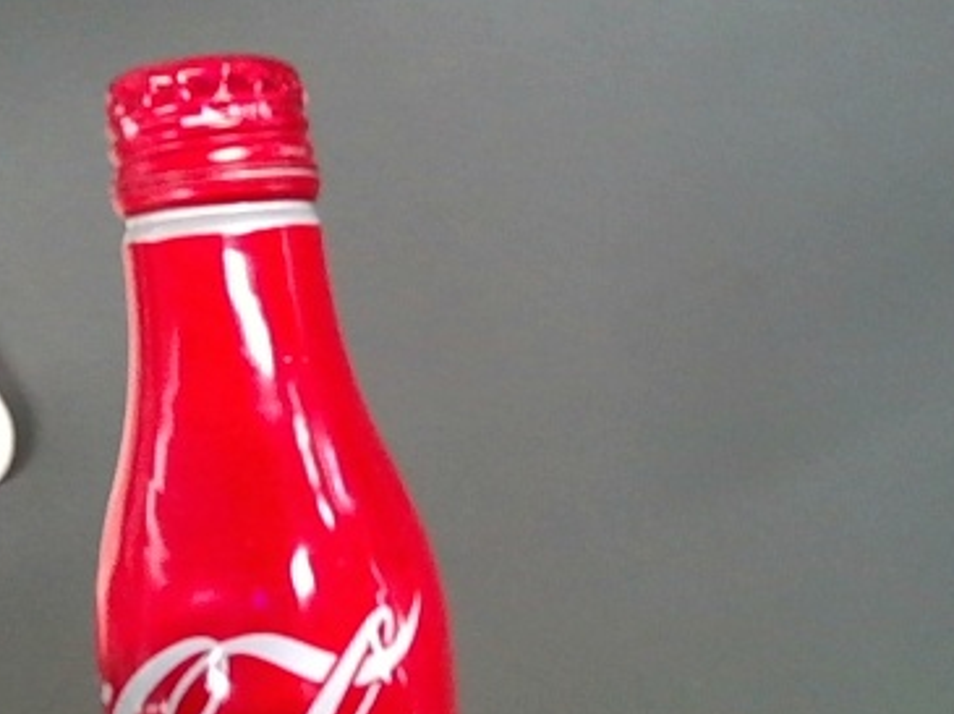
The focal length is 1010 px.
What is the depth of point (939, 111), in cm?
47.2
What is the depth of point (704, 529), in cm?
53.0
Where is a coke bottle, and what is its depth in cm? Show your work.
Pixel: (273, 636)
Endpoints: (100, 585), (431, 557)
Size in pixels = sqrt((431 - 100)^2 + (585 - 557)^2) = 332 px
Actual size: about 4.2 cm
Depth = focal length * actual size / size in pixels = 1010 * 4.2 / 332 = 12.8 cm
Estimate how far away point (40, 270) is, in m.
0.453
